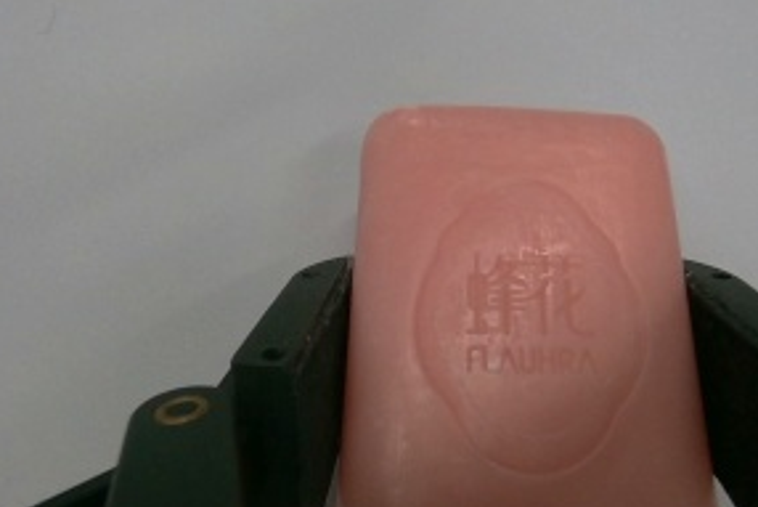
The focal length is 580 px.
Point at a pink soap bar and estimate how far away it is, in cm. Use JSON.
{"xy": [528, 476], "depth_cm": 7.0}
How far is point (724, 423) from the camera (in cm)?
7.7
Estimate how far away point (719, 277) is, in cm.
8.8
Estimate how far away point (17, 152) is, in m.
0.12
